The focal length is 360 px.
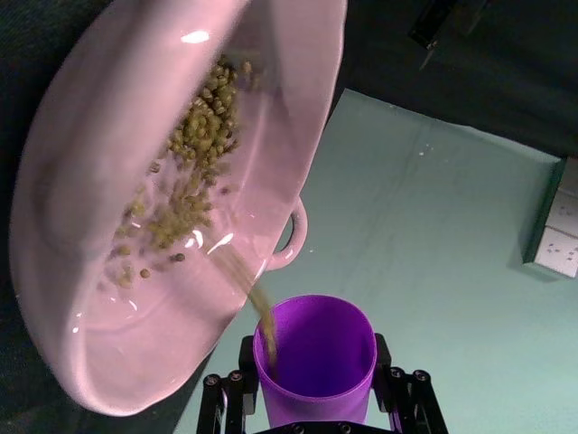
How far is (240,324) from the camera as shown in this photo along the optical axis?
30.74 inches

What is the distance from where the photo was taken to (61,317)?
7.8cm

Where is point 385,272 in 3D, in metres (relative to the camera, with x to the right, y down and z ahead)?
(0.213, 0.121, 0.784)

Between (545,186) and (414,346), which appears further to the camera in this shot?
(545,186)

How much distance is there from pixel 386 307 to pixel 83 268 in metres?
0.761

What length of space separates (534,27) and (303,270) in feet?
2.156

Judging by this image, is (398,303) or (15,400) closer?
(15,400)

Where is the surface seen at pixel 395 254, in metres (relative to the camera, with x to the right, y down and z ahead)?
(0.237, 0.082, 0.792)

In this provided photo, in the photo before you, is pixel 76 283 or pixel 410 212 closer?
pixel 76 283

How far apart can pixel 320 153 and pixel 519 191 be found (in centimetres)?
46.7

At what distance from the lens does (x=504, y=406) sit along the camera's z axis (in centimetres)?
71.2

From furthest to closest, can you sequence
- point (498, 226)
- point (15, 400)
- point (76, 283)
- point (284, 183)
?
point (498, 226) > point (284, 183) > point (15, 400) > point (76, 283)

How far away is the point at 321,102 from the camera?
0.189 m

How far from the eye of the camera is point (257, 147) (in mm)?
211

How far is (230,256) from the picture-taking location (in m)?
0.214

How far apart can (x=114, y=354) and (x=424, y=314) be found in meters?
0.740

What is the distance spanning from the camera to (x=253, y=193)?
8.74 inches

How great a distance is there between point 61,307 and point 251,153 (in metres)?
0.148

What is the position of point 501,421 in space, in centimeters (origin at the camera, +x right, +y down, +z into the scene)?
(42.8, 41.0, 70.7)

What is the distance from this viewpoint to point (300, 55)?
16.6 cm

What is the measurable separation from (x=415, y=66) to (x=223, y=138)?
747 mm

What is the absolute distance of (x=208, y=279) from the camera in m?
0.199

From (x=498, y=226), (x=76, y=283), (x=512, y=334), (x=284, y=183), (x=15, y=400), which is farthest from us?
(x=498, y=226)
